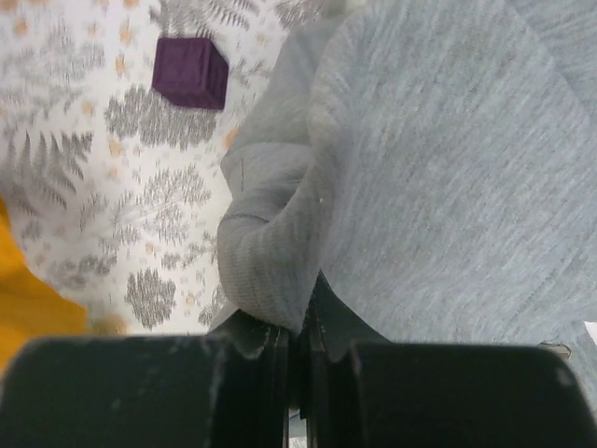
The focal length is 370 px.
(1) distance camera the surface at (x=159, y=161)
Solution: It's roughly 15.7in from the lens.
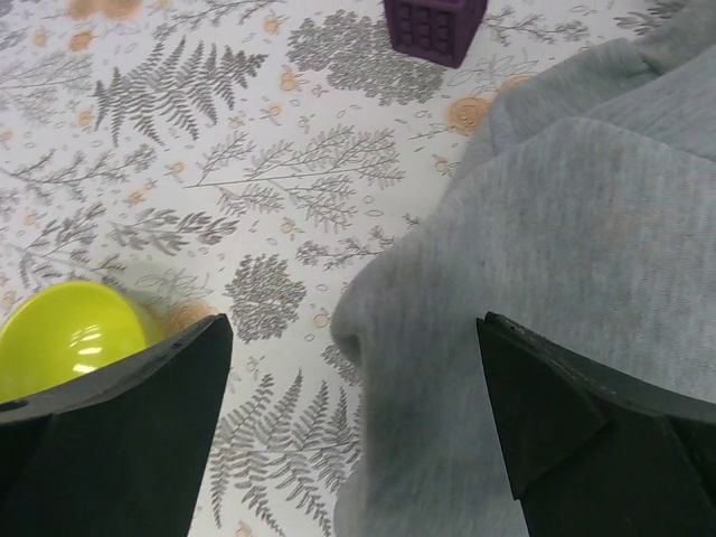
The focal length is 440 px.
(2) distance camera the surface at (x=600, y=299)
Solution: It's roughly 5.9in from the lens.
